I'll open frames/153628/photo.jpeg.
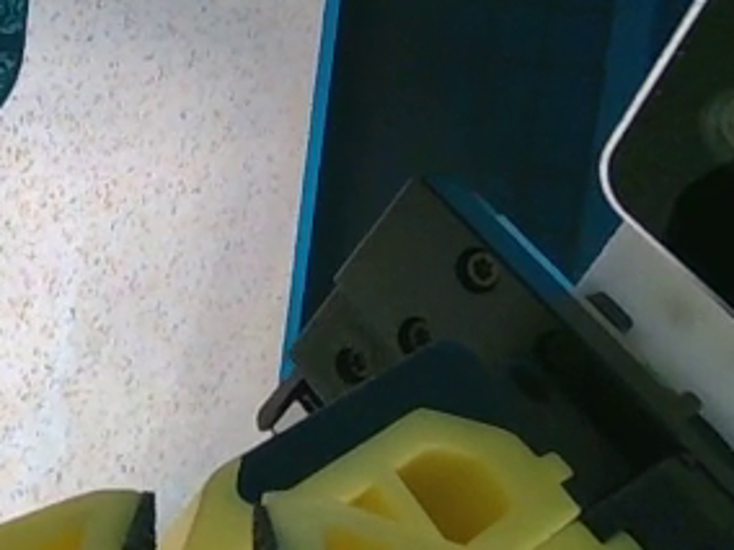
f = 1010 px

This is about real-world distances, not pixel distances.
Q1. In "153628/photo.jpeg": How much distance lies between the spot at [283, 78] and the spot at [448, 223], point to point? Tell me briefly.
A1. Approximately 43.3 cm.

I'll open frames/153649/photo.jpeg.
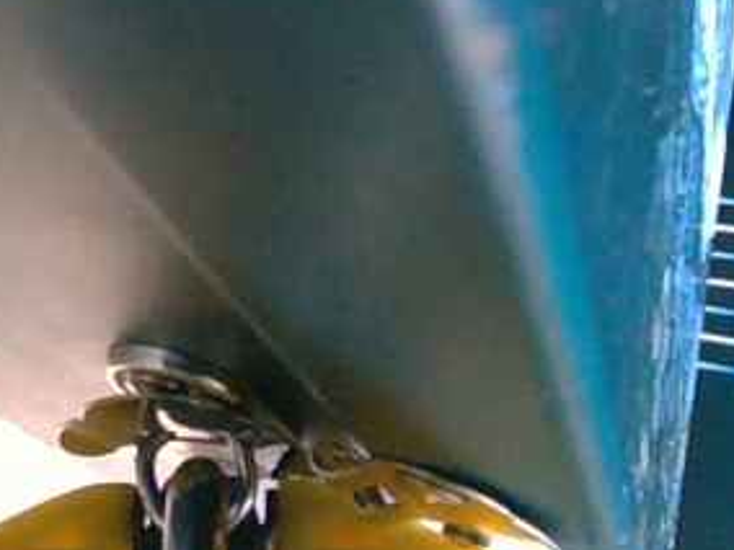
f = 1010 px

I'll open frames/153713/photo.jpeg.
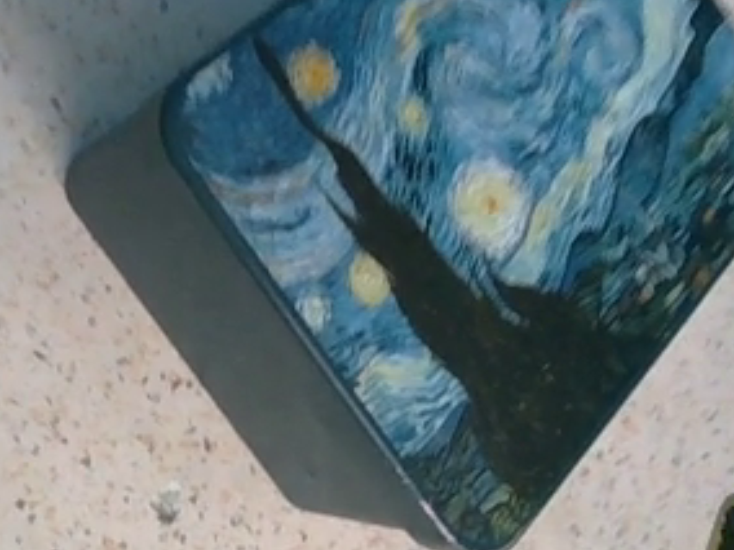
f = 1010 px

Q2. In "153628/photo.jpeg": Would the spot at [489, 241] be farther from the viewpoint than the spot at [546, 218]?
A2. no

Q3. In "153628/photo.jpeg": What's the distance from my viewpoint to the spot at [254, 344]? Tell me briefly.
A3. 60.2 cm or so.

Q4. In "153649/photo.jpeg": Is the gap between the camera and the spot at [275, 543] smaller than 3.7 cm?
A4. no

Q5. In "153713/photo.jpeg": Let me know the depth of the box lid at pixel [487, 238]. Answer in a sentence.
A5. I'd say 24.6 cm.

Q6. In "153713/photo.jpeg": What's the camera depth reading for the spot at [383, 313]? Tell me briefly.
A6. About 22.8 cm.

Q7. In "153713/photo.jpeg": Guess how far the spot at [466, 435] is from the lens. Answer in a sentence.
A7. I'd estimate 23.6 cm.

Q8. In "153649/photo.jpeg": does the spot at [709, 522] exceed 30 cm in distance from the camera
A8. yes

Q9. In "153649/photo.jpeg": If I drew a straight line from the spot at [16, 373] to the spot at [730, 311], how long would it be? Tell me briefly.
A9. Best guess: 66.3 cm.

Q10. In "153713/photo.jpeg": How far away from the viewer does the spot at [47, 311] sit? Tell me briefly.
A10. Close to 25.9 cm.

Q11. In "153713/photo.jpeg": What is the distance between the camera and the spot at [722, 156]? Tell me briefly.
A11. Around 29.7 cm.

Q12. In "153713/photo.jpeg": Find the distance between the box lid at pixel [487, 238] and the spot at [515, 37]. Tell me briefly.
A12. Just about 5.3 cm.

